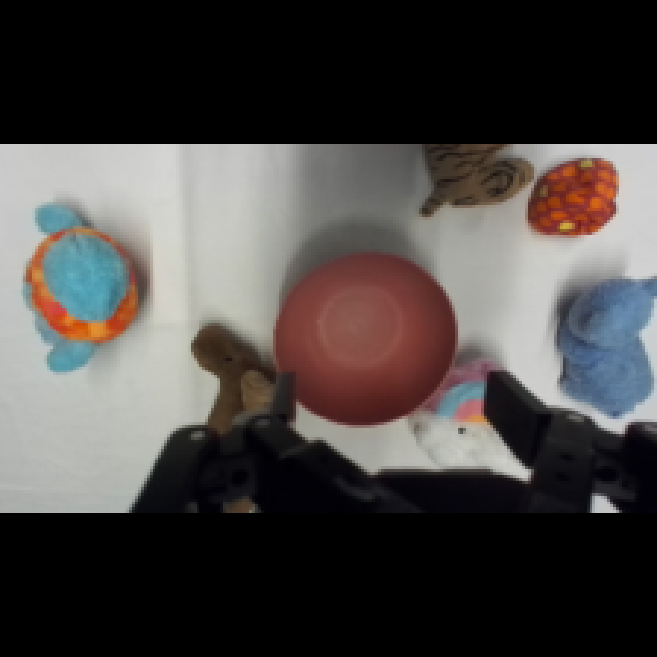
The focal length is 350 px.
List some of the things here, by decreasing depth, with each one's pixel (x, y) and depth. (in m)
- red bowl: [368, 338], 0.392 m
- blue plush toy: [608, 365], 0.364 m
- brown plush toy: [244, 388], 0.358 m
- blue orange turtle plush: [80, 285], 0.321 m
- red orange plush toy: [579, 197], 0.310 m
- brown plush toy: [464, 174], 0.302 m

